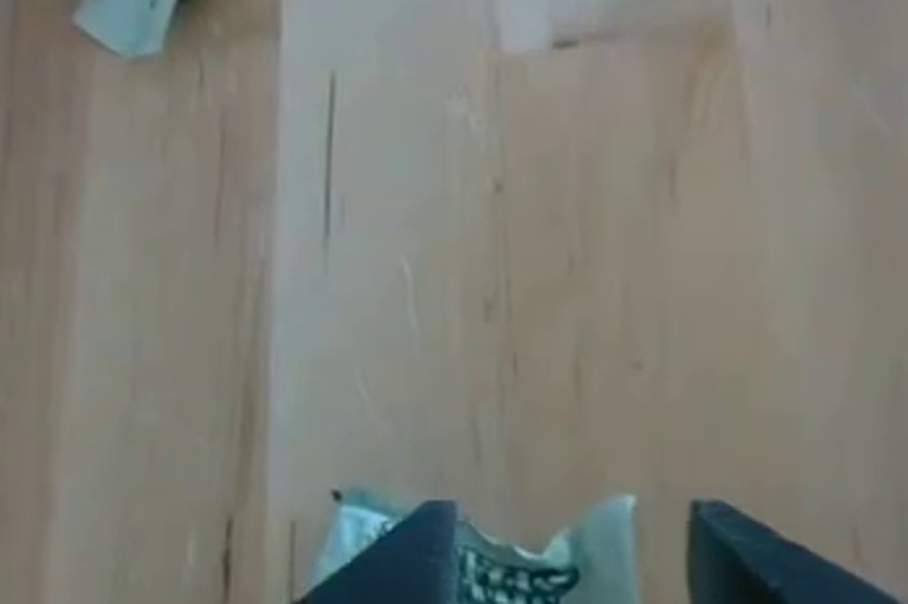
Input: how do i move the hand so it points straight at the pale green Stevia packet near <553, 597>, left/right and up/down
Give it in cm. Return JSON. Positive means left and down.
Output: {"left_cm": 0.4, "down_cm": 2.0}
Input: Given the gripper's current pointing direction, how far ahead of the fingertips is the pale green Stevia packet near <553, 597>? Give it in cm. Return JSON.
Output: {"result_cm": 1.8}
